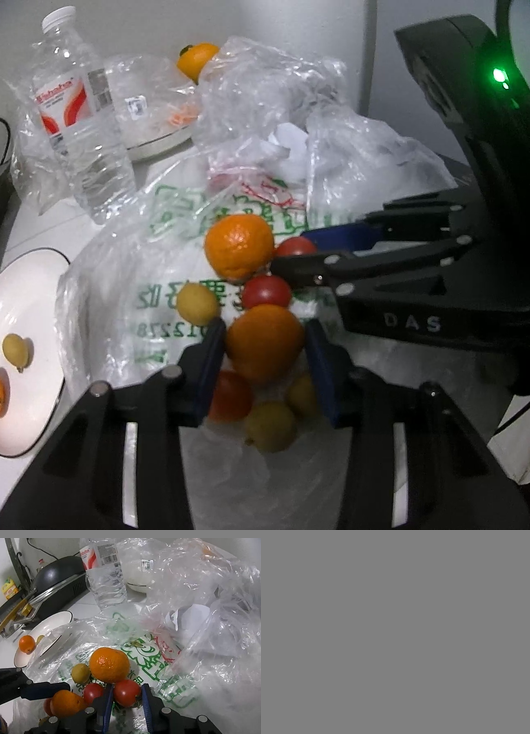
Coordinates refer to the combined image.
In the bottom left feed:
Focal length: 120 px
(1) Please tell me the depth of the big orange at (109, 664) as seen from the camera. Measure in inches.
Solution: 4.7 inches
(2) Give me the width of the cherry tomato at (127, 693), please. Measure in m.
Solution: 0.025 metres
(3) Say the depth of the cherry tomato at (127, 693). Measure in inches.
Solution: 4.3 inches
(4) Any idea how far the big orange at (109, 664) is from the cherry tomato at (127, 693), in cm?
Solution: 3.2 centimetres
